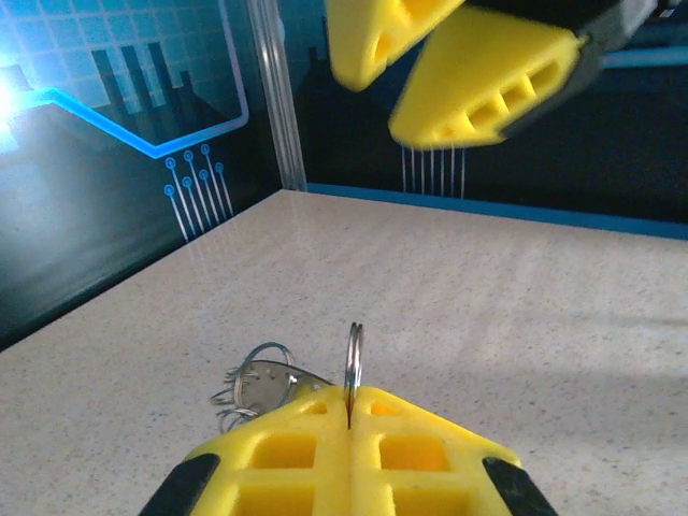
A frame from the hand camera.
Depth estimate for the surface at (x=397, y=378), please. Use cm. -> 38.4 cm.
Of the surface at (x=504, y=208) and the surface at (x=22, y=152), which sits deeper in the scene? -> The surface at (x=504, y=208).
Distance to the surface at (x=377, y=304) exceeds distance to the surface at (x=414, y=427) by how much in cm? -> 41.1 cm.
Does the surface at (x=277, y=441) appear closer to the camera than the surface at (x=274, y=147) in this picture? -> Yes.
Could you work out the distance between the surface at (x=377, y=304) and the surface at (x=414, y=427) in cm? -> 41.3 cm.
